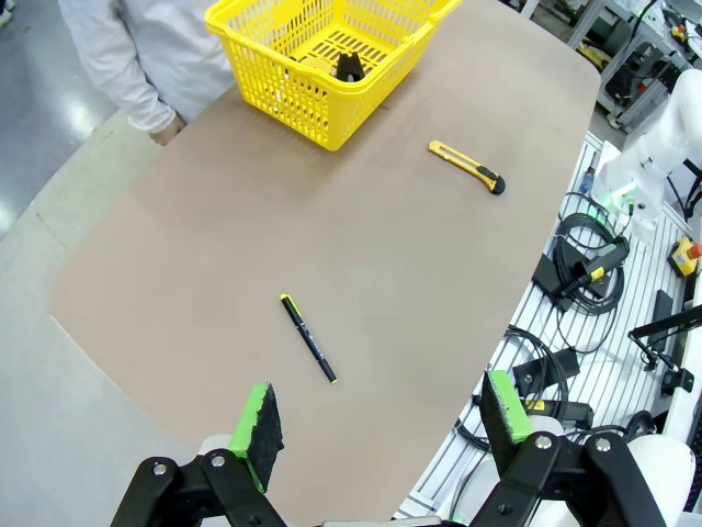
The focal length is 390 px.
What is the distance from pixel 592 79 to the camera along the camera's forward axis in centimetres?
79.1

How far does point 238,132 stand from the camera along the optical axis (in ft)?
1.94

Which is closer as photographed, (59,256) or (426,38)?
(426,38)

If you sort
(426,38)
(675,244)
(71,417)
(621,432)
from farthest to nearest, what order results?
(71,417)
(675,244)
(621,432)
(426,38)

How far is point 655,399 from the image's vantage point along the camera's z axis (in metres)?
0.74

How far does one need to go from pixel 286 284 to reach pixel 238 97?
13.74 inches

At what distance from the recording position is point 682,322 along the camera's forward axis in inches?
20.45

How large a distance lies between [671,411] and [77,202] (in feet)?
7.38

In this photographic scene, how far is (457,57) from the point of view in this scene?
71.8 centimetres

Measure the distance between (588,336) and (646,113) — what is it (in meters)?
2.17

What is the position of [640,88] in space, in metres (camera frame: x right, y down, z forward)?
(1.950, -1.354, 2.006)

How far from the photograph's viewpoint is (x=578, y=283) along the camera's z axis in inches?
29.10

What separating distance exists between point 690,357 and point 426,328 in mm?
715

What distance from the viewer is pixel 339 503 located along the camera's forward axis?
1.516 feet

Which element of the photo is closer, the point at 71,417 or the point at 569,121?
the point at 569,121

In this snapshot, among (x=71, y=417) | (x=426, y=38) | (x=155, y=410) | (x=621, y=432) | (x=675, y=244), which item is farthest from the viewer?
(x=71, y=417)

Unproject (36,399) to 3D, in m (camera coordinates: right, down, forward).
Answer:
(-1.320, 0.471, 1.196)

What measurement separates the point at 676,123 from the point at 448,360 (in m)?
0.71

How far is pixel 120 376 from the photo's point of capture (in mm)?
464

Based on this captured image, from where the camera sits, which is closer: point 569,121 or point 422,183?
point 422,183

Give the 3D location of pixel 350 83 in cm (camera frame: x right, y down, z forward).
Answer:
(-0.9, -22.7, 41.1)

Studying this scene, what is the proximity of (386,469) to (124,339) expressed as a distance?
15.63 inches

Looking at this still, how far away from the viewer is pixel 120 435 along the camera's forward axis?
1.23m
